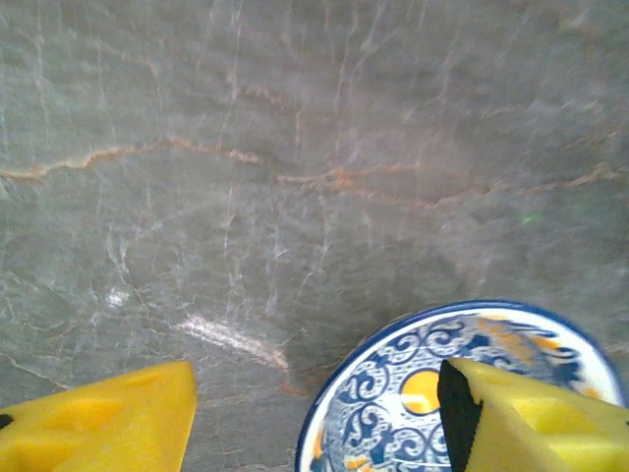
Find the distance between the bowl at (x=383, y=393) and the grey stone table at (x=295, y=147). In centimeters, please.
About 11.9 cm, straight-line.
Can you tell me which is farther away, the spot at pixel (x=597, y=329) or the spot at pixel (x=269, y=63)?
Farther: the spot at pixel (x=597, y=329)
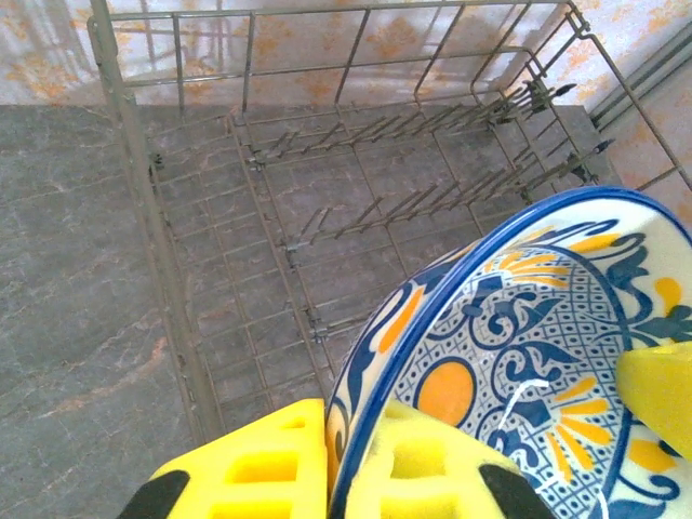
Find the distance between the bowl at (x=519, y=357) and the spot at pixel (x=410, y=186). In centimeters, please.
About 40.8 cm, straight-line.
Can you tell me which is farther away, the rack floor at (x=270, y=162) or the bowl at (x=519, y=357)?
Farther: the rack floor
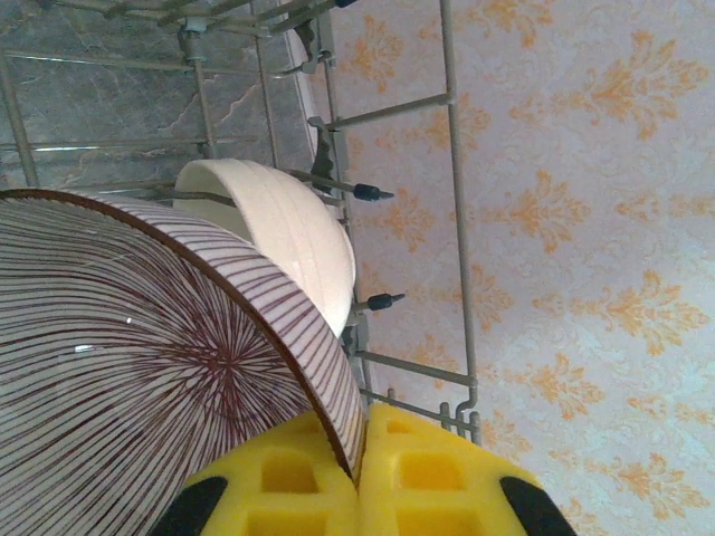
Find the distance between the brown-striped bowl at (x=145, y=380) and the spot at pixel (x=623, y=336). In centimeters, please.
About 30.3 cm, straight-line.
Can you tell me which is farther away, the brown-striped bowl at (x=145, y=380) or the spot at pixel (x=485, y=412)?
Farther: the spot at pixel (x=485, y=412)
